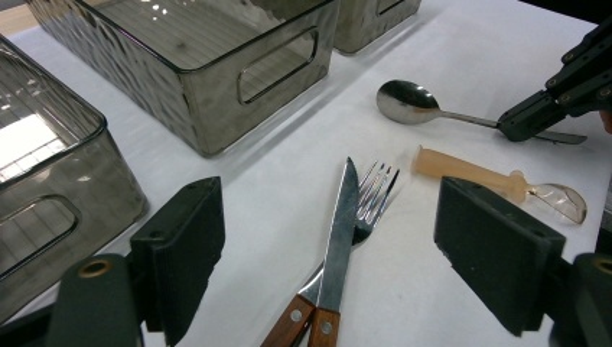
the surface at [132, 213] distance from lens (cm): 19
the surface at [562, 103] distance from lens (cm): 23
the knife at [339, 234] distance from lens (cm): 20
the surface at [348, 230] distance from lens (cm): 20
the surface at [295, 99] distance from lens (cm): 28
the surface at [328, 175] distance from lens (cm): 23
